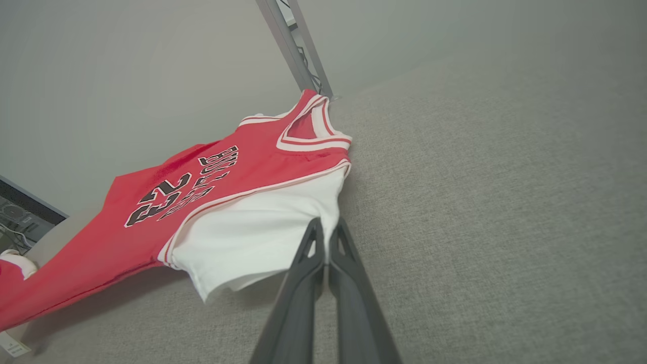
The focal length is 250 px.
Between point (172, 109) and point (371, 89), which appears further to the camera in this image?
point (172, 109)

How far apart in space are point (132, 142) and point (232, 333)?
73.4 centimetres

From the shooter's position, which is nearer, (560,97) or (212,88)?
(560,97)

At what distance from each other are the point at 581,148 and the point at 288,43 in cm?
54.3

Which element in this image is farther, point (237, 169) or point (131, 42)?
point (131, 42)

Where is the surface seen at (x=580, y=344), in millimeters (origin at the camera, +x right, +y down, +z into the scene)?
(112, 61, 102)

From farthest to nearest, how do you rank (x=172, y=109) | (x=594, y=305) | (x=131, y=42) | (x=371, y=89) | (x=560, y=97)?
1. (x=172, y=109)
2. (x=131, y=42)
3. (x=371, y=89)
4. (x=560, y=97)
5. (x=594, y=305)

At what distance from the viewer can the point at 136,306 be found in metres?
0.214

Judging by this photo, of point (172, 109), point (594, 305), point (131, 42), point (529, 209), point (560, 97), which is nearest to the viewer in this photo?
point (594, 305)

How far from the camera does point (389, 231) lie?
169mm

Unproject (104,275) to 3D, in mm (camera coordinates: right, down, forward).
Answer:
(-182, 61, 203)

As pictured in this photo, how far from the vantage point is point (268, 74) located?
0.572m

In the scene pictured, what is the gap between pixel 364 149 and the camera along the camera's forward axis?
0.778 feet

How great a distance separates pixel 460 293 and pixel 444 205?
0.060 m

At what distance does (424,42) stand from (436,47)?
0.031 meters

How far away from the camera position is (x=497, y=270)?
0.132 metres

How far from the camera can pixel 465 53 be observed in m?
0.298

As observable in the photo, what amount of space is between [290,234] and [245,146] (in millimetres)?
227

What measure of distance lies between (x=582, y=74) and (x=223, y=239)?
0.319 metres

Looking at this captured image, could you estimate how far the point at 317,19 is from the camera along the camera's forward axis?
0.502 metres

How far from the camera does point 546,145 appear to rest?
0.552 feet

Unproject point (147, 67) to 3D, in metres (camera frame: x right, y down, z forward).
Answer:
(-0.395, -0.305, 0.548)

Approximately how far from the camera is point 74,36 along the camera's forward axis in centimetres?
49.3
